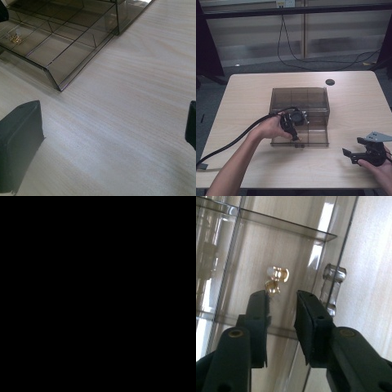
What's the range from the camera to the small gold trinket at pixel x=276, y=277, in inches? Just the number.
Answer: 5.1
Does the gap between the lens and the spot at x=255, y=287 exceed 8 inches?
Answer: no
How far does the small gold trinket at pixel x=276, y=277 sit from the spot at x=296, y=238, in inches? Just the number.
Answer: 1.3
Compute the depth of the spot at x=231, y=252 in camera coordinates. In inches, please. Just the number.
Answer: 4.8
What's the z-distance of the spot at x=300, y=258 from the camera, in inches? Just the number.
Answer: 5.2
